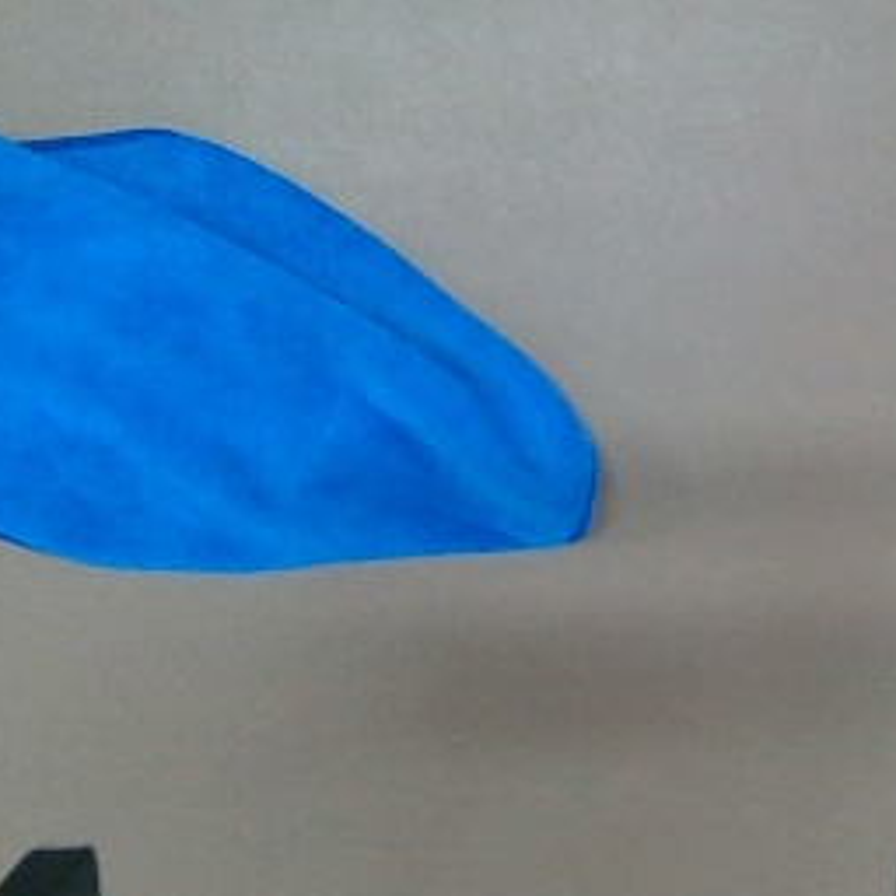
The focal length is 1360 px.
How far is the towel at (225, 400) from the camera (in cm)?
56.6
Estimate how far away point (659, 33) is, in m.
0.553
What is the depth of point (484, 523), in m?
0.564
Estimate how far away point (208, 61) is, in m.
0.549
